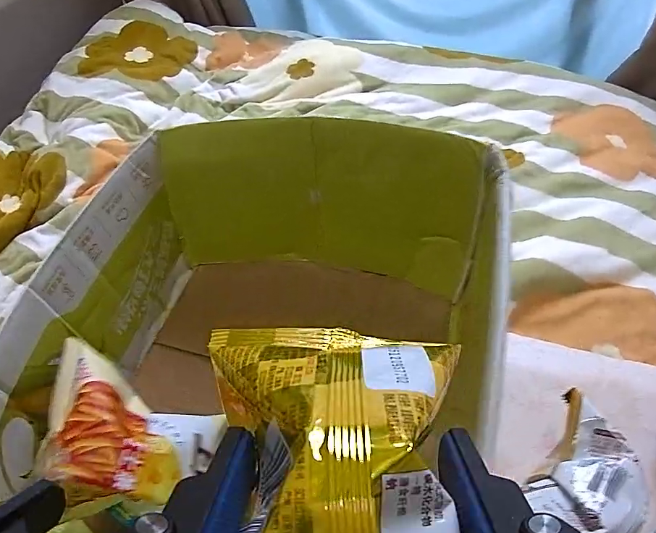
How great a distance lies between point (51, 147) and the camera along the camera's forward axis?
781 mm

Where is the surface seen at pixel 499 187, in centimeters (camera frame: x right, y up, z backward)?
(9.6, 4.6, -23.6)

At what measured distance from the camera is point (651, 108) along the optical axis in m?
0.834

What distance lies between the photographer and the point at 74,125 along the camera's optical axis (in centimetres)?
81.3

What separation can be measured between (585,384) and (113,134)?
0.919 metres

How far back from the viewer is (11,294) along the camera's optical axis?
621 millimetres

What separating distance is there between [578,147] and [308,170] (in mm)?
684

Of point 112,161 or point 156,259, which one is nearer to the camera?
point 156,259

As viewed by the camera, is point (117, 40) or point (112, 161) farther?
point (117, 40)

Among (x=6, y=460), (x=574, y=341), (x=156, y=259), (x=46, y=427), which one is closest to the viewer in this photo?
(x=6, y=460)

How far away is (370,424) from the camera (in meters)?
0.099

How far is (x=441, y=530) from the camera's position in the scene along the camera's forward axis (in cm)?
7.9

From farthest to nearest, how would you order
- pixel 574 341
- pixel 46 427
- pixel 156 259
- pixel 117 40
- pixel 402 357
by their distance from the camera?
pixel 117 40 > pixel 574 341 > pixel 156 259 > pixel 46 427 > pixel 402 357

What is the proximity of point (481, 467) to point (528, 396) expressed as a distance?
0.221 meters

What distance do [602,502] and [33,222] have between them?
0.917 metres

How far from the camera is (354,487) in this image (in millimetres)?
86

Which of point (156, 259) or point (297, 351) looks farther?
point (156, 259)

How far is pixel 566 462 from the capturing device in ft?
0.609

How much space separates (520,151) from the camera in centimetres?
74.7

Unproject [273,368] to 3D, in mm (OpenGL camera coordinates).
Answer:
(-16, -29, -126)

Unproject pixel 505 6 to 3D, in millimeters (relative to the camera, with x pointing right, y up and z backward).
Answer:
(515, 803, -1104)

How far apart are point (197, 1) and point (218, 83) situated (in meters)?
0.498

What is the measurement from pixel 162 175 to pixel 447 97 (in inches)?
28.88
